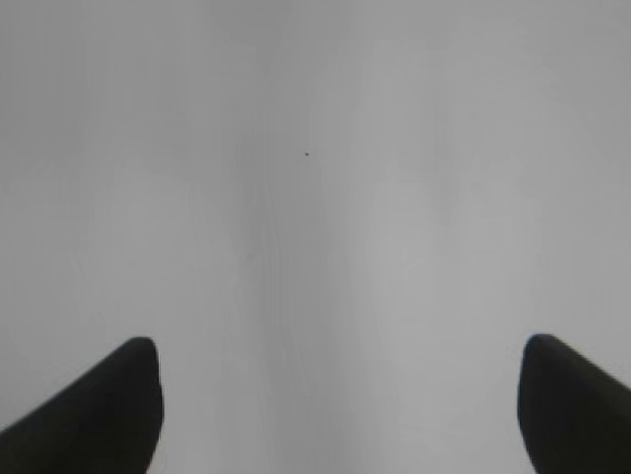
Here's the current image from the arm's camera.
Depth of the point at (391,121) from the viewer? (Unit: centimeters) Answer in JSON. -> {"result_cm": 27.8}
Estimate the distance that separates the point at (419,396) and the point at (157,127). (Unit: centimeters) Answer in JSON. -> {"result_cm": 20.5}
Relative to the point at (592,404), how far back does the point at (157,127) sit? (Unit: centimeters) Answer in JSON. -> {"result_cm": 20.4}
